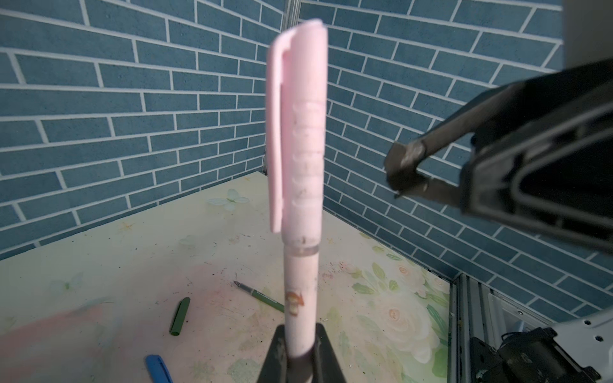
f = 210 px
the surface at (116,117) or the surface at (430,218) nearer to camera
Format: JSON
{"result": "surface at (116,117)"}
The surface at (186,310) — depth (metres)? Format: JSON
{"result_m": 0.365}
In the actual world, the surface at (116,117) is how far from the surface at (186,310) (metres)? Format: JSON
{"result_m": 0.364}
